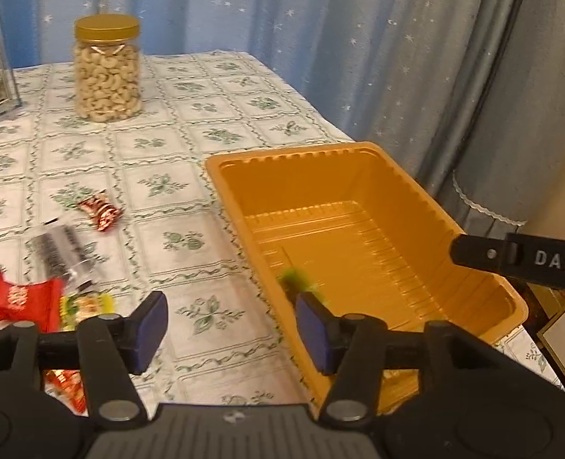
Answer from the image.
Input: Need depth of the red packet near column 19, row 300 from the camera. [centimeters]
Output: Roughly 24.3 centimeters from the viewpoint.
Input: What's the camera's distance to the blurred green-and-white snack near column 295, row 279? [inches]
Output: Roughly 12.2 inches.
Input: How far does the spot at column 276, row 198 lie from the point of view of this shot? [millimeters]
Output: 412 millimeters or so.
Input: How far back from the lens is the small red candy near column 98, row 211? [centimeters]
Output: The depth is 34.9 centimeters.
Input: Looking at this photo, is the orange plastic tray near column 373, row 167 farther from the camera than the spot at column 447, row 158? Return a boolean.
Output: false
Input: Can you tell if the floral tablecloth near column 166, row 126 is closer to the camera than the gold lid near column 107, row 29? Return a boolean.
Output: false
